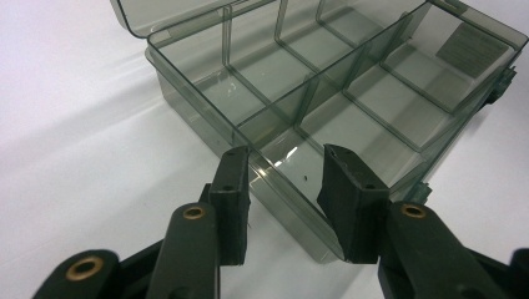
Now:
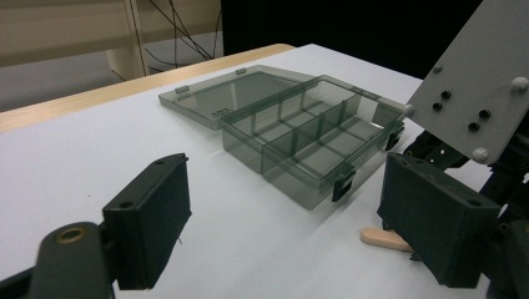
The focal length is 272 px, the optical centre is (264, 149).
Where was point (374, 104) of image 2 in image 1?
[454, 23]
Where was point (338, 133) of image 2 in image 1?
[379, 77]
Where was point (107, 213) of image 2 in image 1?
on the gripper
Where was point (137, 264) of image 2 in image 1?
on the gripper
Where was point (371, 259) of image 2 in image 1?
out of view
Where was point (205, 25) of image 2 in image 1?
out of view
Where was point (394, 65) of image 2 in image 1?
out of view
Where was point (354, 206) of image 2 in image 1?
hidden
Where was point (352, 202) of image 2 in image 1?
hidden
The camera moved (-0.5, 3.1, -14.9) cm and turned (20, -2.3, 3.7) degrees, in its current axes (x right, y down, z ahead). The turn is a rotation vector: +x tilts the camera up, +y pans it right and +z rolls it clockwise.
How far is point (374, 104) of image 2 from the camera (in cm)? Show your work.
Same point in image 1: (454, 23)
Lens distortion: small
With the camera's turn undone = (454, 23) rotated by (-20, 2.3, -3.7) degrees = (446, 113)
Shift in x = 446 - 374 = 72 px
Pixels from centre = 446 - 264 = 182 px
Depth = (focal length · move right - pixels from centre · move ahead) / shift = (272 · (-0.5) - 182 · (-14.9)) / 72 = (-136 - (-2711.8)) / 72 = 2575.8 / 72 = 35.8 cm
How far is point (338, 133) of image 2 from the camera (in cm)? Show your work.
Same point in image 1: (379, 77)
Lens distortion: small
With the camera's turn undone = (379, 77) rotated by (-20, 2.3, -3.7) degrees = (386, 166)
Shift in x = 386 - 338 = 48 px
Pixels from centre = 386 - 264 = 122 px
Depth = (focal length · move right - pixels from centre · move ahead) / shift = (272 · (-0.5) - 122 · (-14.9)) / 48 = (-136 - (-1817.8)) / 48 = 1681.8 / 48 = 35.0 cm
